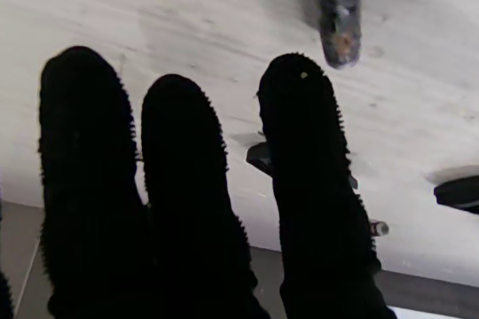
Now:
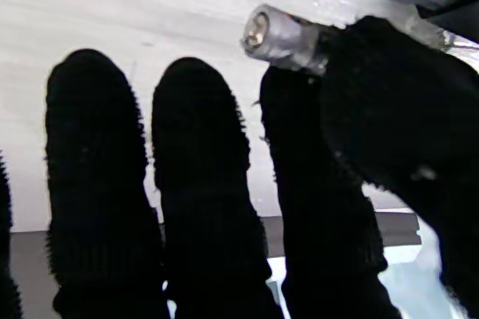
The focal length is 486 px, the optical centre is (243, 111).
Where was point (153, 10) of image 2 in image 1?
[376, 193]
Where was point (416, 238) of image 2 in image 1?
out of view
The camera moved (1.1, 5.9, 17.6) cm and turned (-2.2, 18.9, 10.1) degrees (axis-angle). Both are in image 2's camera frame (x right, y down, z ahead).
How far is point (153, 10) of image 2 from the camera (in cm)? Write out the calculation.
In image 1: (376, 193)
Lens distortion: small
Corrected for the turn = (376, 193) rotated by (2.2, -18.9, -10.1) degrees = (223, 161)
Parallax in y = 161 - 10 = 151 px
Pixels from centre = 161 - 111 = 50 px
Depth = (focal length · move down - pixels from centre · move ahead) / parallax = (486 · 5.9 - 50 · 17.6) / 151 = (2867.4 - 880) / 151 = 1987.4 / 151 = 13.2 cm
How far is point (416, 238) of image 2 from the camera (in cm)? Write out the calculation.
In image 1: out of view, so can't triangulate
Depth by eye ≈ 81.7 cm
